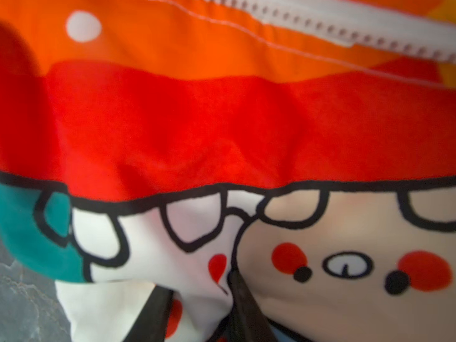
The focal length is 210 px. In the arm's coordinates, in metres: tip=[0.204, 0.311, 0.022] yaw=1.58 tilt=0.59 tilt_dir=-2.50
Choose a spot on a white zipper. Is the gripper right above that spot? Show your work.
White zipper: pixel (346, 22)
Going straight down, the gripper lands at: (198, 285)
Offset right in the picture ≈ 0.051 m
Offset up in the picture ≈ 0.086 m
Picture right, in the arm's axes = (cos(yaw), sin(yaw)) = (cos(1.58), sin(1.58)) = (-0.009, 1.000)
Picture up, in the arm's axes = (-sin(yaw), cos(yaw)) = (-1.000, -0.009)
Move = offset right * picture right + offset up * picture up = 0.051 * (-0.009, 1.000) + 0.086 * (-1.000, -0.009) = (-0.086, 0.050) m
New position = tip + move = (0.204, 0.311) + (-0.086, 0.050) = (0.118, 0.361) m
Length of the move = sqrt((-0.086)^2 + 0.050^2) = 0.099 m
Lined up (within 0.02 m)? 0.099 >= 0.02, so no
